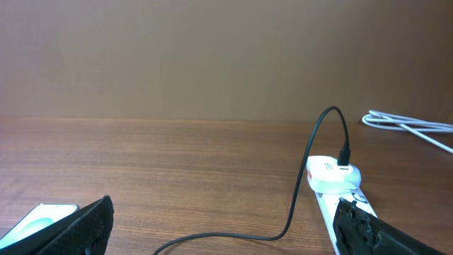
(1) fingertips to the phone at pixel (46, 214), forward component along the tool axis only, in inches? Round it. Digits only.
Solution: 7
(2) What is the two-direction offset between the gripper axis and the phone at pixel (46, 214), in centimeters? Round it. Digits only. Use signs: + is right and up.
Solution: [-26, -18]
